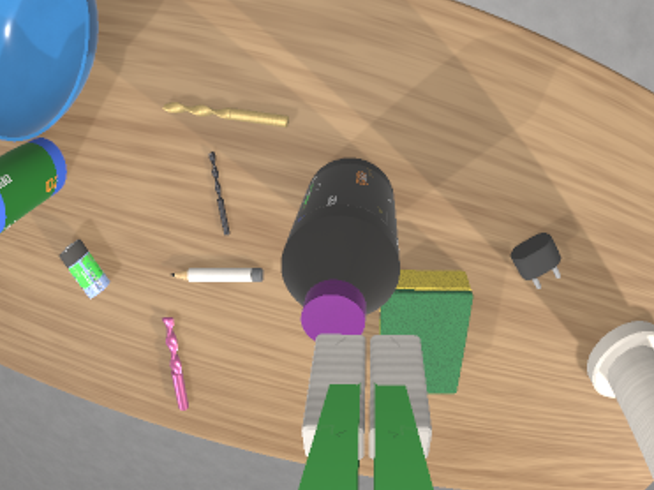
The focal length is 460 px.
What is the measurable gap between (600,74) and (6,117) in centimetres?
46.0

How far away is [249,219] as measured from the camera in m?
0.361

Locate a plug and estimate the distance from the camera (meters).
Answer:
[536,258], 0.323 meters

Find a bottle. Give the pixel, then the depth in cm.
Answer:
(342, 247), 22.6 cm

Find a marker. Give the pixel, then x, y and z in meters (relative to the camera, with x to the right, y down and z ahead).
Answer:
(221, 274), at (-0.089, 0.024, 0.374)

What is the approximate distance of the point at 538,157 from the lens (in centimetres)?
31.2

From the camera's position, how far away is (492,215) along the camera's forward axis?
33.8 centimetres

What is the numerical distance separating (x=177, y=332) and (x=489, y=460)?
0.383m

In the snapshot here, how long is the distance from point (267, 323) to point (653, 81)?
985 millimetres

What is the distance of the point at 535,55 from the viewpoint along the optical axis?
27.9cm

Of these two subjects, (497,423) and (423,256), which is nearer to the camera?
(423,256)

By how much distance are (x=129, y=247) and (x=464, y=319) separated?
0.963 ft

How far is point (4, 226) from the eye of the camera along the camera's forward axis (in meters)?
0.286

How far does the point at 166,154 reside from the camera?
341mm

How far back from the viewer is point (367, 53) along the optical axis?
29.4cm

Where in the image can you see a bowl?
(22, 37)

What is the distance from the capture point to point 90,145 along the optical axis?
0.343 meters

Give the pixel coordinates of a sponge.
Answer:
[434,319]

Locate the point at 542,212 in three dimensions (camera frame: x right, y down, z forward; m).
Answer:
(0.169, -0.027, 0.332)

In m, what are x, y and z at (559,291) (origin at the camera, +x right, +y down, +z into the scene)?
(0.204, 0.040, 0.362)

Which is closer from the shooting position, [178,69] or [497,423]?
[178,69]
